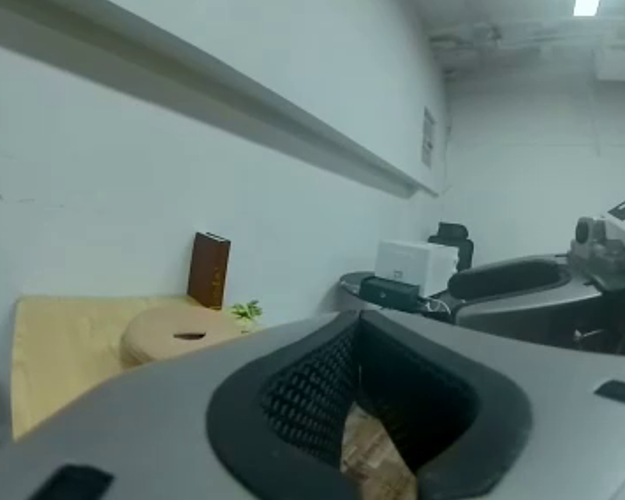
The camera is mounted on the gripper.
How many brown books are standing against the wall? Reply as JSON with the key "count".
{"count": 1}
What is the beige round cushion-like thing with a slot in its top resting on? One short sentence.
It is resting on the light wooden surface.
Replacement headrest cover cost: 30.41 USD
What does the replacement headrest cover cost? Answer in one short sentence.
The replacement headrest cover costs 30.41 USD.
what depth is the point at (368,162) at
Approximately 174.8 centimetres.
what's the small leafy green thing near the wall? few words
a small plant
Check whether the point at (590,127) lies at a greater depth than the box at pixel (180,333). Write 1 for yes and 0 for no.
1
